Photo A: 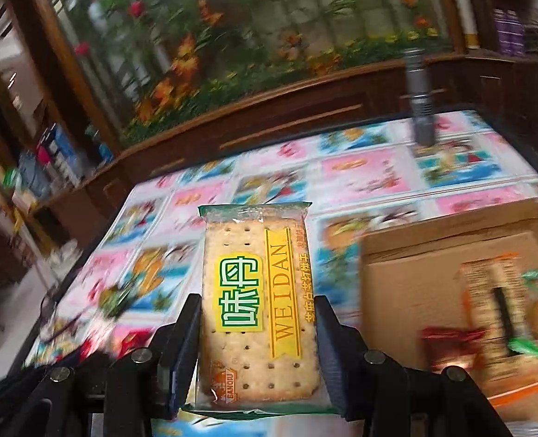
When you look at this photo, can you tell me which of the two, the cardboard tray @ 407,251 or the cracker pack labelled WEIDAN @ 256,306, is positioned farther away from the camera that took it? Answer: The cardboard tray.
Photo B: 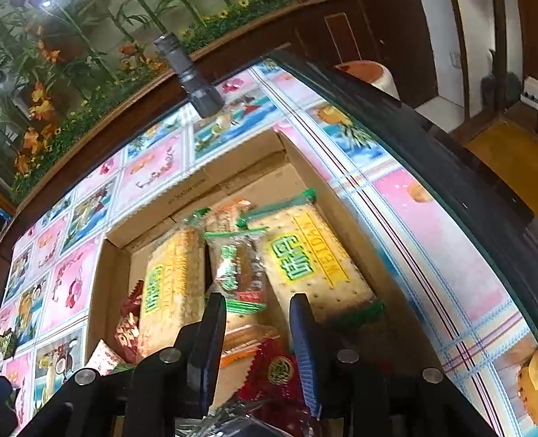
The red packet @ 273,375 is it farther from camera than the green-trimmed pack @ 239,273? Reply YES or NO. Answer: NO.
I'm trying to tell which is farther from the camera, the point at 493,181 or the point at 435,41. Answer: The point at 435,41.
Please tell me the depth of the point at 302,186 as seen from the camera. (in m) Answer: 0.238 metres.
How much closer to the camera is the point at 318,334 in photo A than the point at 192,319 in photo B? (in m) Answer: 0.041 metres.
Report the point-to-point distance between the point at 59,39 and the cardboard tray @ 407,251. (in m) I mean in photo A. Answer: 1.703 metres.
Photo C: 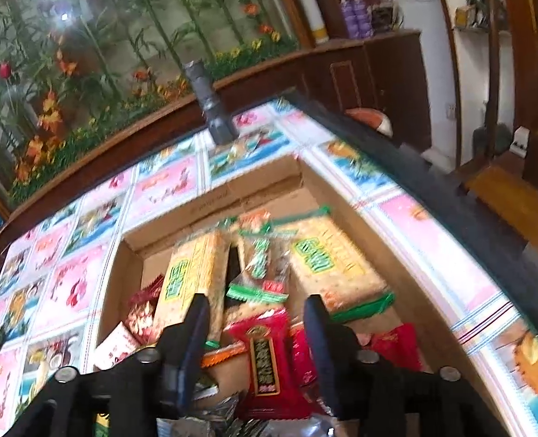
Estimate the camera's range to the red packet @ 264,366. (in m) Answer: 0.127 metres.
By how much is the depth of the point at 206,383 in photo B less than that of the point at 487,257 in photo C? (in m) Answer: 0.089 metres.
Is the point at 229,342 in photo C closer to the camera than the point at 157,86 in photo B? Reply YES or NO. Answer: YES.
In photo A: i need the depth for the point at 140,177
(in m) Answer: 1.427 metres.
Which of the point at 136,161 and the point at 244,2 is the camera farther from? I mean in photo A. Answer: The point at 136,161.
